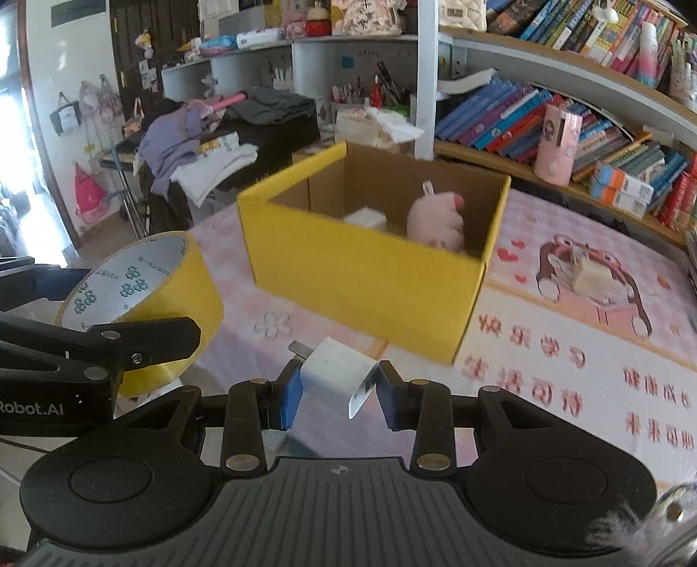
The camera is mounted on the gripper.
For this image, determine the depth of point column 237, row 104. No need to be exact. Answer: ~0.86 m
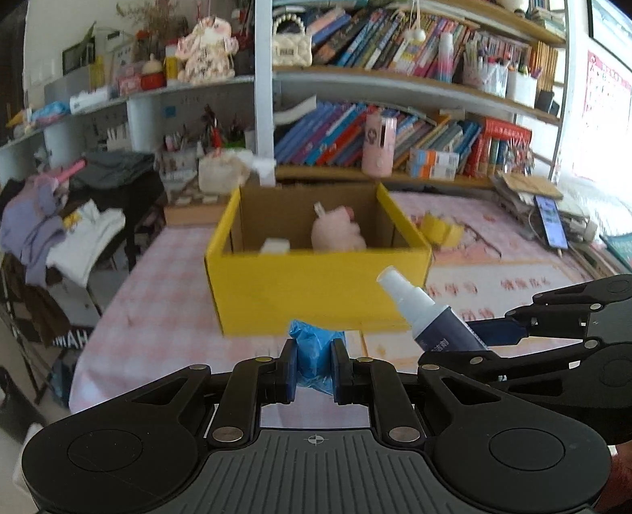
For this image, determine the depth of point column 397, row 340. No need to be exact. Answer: ~0.35 m
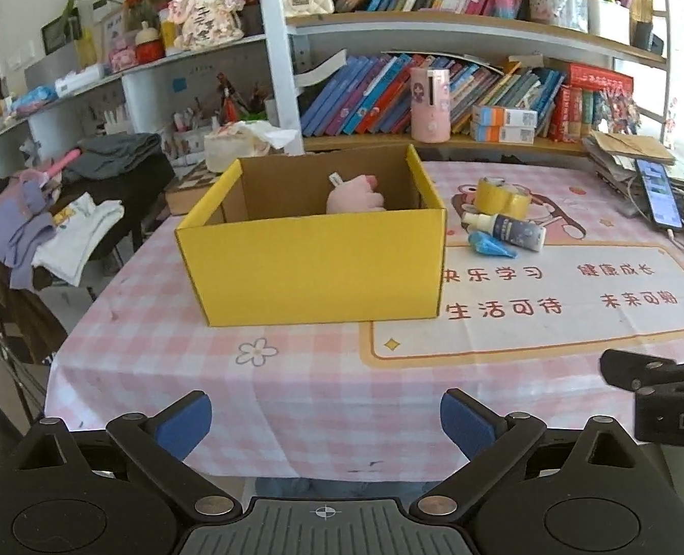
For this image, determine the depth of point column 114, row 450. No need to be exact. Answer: ~0.07 m
